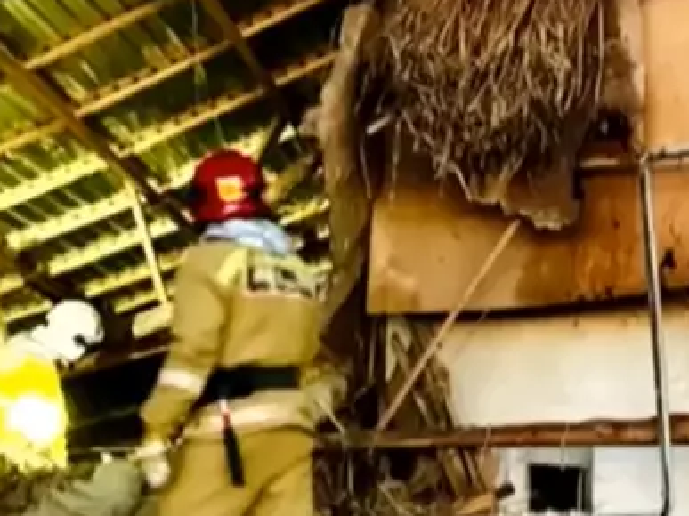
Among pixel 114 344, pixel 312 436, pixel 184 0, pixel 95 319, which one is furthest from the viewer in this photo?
pixel 114 344

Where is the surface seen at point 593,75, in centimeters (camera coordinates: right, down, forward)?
(90, -66, 623)

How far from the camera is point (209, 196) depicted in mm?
6150

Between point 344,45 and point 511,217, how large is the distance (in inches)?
37.9

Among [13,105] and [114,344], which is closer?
[13,105]

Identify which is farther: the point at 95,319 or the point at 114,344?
the point at 114,344

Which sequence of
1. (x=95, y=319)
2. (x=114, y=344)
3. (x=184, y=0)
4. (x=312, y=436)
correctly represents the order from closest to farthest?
(x=312, y=436), (x=184, y=0), (x=95, y=319), (x=114, y=344)

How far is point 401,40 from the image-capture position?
645 centimetres

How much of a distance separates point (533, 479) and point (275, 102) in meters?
2.33

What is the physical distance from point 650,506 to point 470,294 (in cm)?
104

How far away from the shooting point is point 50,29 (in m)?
7.18

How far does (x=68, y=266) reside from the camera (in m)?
9.91

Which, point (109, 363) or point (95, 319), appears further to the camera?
point (109, 363)

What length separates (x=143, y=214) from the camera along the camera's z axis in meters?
9.08

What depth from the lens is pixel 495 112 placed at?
6214 mm

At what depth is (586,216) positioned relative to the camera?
256 inches

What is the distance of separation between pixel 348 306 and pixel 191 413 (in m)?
1.33

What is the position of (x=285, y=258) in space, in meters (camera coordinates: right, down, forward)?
(-0.20, 0.00, 6.06)

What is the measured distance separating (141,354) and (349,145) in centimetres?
407

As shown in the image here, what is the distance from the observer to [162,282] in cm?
984

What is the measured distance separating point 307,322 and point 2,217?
3.60 metres

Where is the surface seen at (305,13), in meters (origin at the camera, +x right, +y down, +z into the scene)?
(-0.17, -1.04, 7.40)

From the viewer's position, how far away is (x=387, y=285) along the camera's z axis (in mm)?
6754
